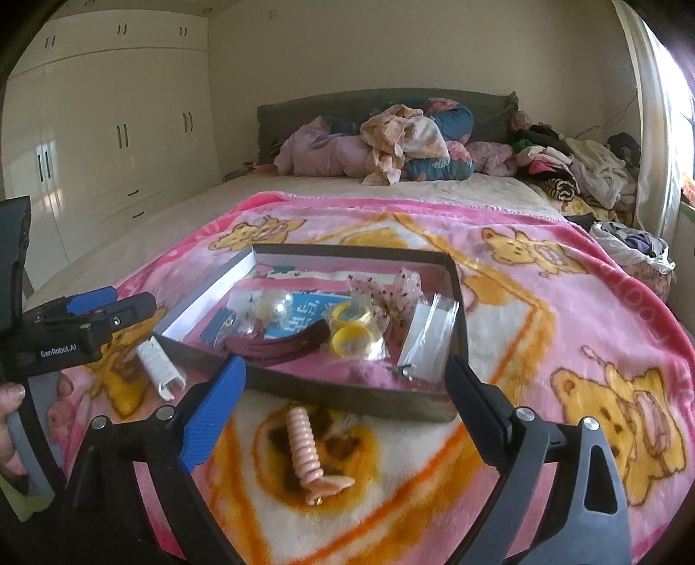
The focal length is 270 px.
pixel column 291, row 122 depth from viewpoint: 1.89 m
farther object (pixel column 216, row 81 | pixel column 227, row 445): Pixel column 216, row 81
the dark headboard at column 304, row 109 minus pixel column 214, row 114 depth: -0.41 m
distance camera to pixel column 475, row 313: 0.28 m
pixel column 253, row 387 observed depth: 0.21 m
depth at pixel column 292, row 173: 1.52 m
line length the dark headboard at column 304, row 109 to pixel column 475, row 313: 2.21 m
